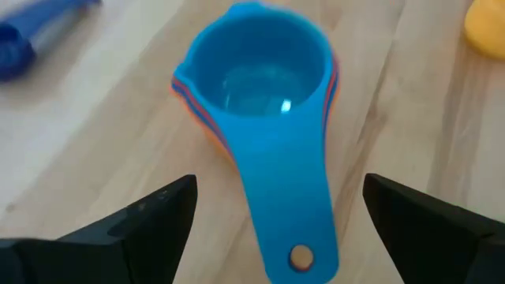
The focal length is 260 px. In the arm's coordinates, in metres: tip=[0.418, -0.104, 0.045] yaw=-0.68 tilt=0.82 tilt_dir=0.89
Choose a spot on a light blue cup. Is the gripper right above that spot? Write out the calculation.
Light blue cup: at (260, 75)
Where the gripper would land: (278, 189)
Gap right in the picture ≈ -0.007 m
Gap up in the picture ≈ 0.080 m
Picture right, in the arm's axes = (cos(yaw), sin(yaw)) = (cos(-0.68), sin(-0.68)) = (0.778, -0.629)
Picture up, in the arm's axes = (-sin(yaw), cos(yaw)) = (0.629, 0.778)
Move = gap right * picture right + gap up * picture up = -0.007 * (0.778, -0.629) + 0.080 * (0.629, 0.778) = (0.045, 0.067) m
Target = tip + move = (0.418, -0.104) + (0.045, 0.067) = (0.463, -0.037) m
Length of the move = sqrt(0.045^2 + 0.067^2) = 0.081 m
Lined up (within 0.02 m)? 0.081 >= 0.02, so no
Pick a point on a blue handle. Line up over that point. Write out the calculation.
Blue handle: at (288, 213)
Where the gripper would land: (278, 189)
Gap right in the picture ≈ 0.004 m
Gap up in the picture ≈ -0.010 m
Picture right, in the arm's axes = (cos(yaw), sin(yaw)) = (cos(-0.68), sin(-0.68)) = (0.778, -0.629)
Picture up, in the arm's axes = (-sin(yaw), cos(yaw)) = (0.629, 0.778)
Move = gap right * picture right + gap up * picture up = 0.004 * (0.778, -0.629) + (-0.010) * (0.629, 0.778) = (-0.003, -0.010) m
Target = tip + move = (0.418, -0.104) + (-0.003, -0.010) = (0.415, -0.114) m
Length of the move = sqrt((-0.003)^2 + (-0.010)^2) = 0.010 m
Lined up before moving (within 0.02 m)? 0.010 < 0.02, so yes
